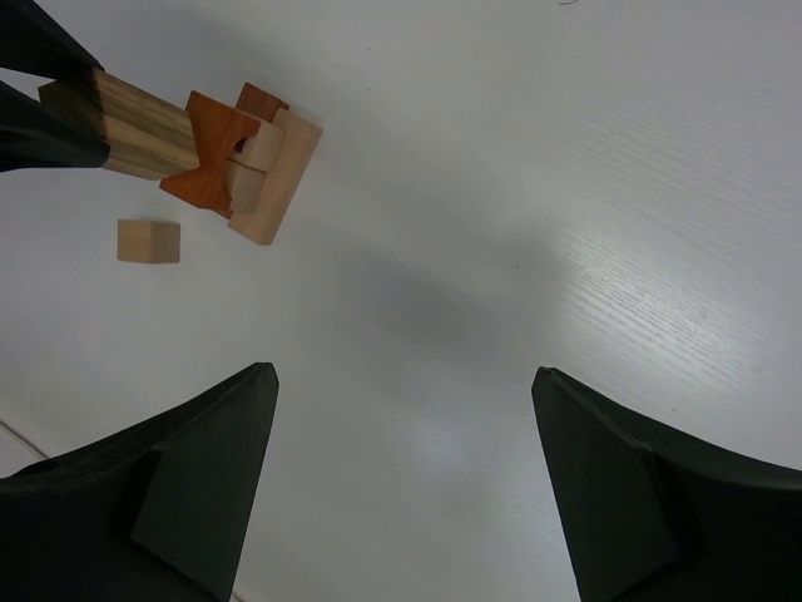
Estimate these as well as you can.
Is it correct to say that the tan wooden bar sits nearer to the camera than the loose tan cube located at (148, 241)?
yes
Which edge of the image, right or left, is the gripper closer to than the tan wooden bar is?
right
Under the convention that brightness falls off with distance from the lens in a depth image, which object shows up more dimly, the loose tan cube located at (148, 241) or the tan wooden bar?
the loose tan cube
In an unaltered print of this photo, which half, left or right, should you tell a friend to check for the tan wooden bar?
left
